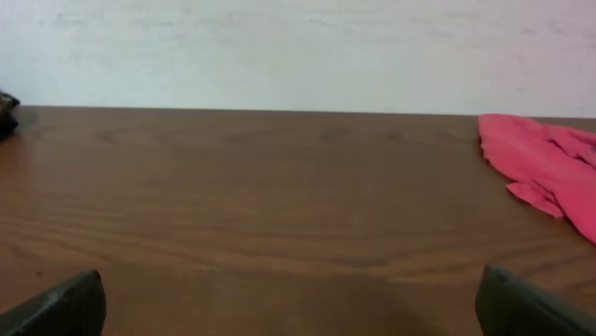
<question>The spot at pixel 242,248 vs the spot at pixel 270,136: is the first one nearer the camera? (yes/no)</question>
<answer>Yes.</answer>
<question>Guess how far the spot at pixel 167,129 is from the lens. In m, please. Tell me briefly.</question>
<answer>The depth of the spot at pixel 167,129 is 0.56m.</answer>
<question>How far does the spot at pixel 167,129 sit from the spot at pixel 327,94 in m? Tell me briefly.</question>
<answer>The spot at pixel 327,94 and the spot at pixel 167,129 are 0.24m apart.</answer>
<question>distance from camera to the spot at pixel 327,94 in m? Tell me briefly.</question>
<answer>In camera coordinates, the spot at pixel 327,94 has a depth of 0.57m.</answer>
